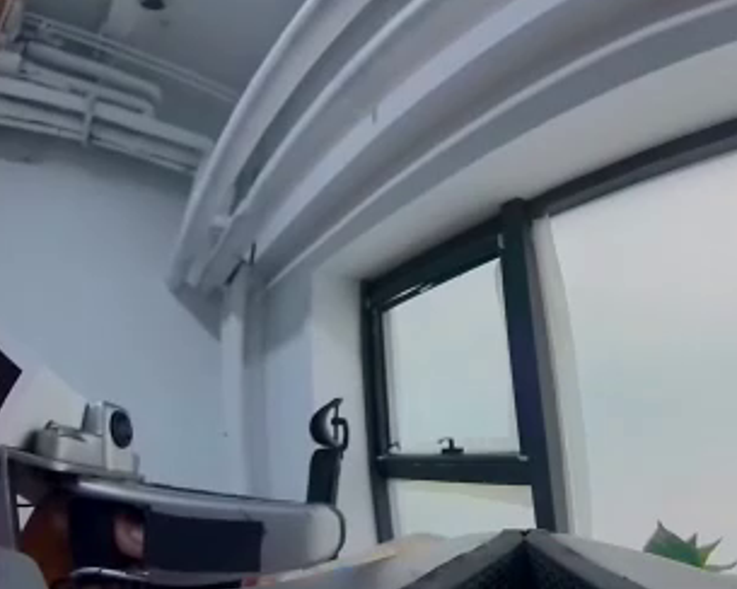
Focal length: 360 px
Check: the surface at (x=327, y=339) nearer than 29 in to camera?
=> No
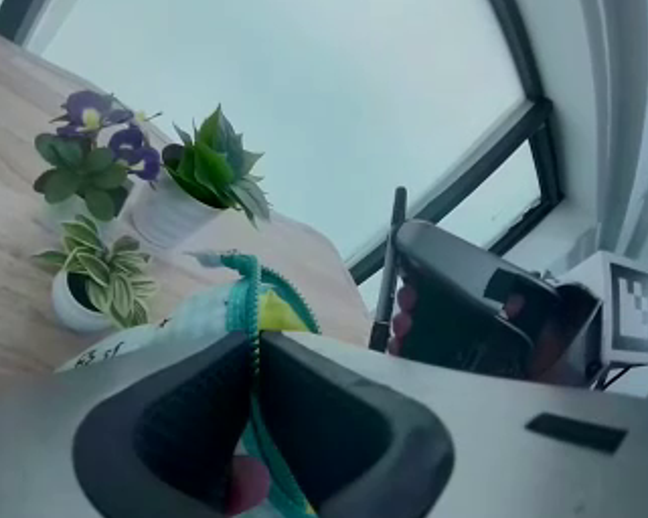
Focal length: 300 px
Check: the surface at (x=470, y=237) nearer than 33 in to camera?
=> No
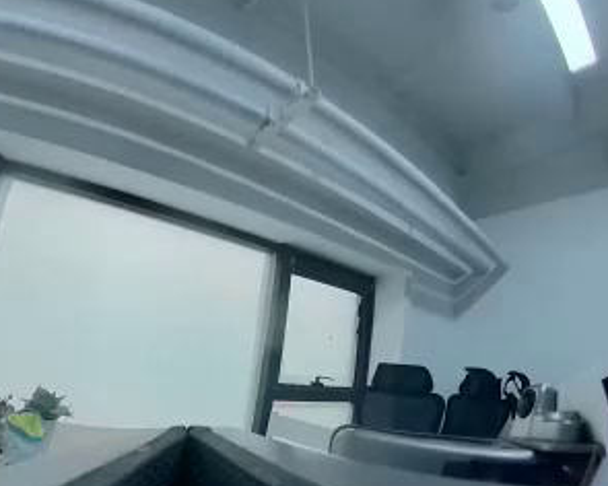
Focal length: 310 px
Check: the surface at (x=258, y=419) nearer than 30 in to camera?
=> No
